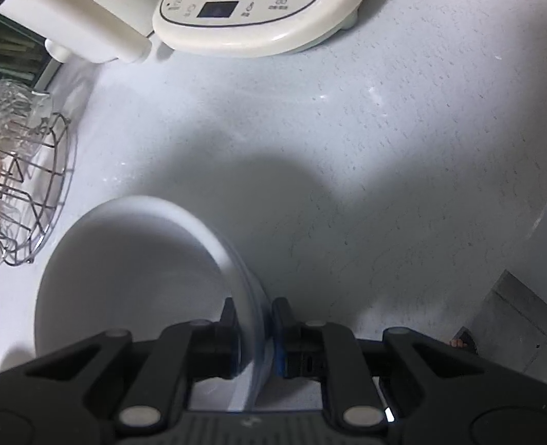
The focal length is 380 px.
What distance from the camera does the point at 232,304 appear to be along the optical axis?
120mm

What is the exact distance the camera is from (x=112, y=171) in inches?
10.76

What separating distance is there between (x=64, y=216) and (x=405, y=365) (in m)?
0.309

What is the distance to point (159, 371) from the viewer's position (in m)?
0.069

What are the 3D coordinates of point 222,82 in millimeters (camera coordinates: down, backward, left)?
(-92, -236, 33)

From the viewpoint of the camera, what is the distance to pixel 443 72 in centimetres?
16.6

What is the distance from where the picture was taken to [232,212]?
0.681 feet

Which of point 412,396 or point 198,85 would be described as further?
point 198,85

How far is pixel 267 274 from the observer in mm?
189

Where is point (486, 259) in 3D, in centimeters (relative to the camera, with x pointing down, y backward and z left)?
(1.6, -14.0, -8.9)

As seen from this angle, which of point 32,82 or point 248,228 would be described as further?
point 32,82

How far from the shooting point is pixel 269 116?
0.694ft

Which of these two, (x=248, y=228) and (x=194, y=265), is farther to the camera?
(x=248, y=228)

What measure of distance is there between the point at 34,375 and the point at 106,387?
0.057ft

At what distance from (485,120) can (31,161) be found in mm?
362

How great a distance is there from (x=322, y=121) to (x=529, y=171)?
0.351 ft

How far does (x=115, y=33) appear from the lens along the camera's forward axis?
0.750ft

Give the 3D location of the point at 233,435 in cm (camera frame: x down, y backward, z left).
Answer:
(3.3, -5.2, 0.6)

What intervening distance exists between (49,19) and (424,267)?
322 millimetres

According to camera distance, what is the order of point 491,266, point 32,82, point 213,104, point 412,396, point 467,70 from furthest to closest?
point 32,82, point 213,104, point 467,70, point 491,266, point 412,396

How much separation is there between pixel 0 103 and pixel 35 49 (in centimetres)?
14.9

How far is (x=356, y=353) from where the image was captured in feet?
0.266

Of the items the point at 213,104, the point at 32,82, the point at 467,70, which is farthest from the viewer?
the point at 32,82
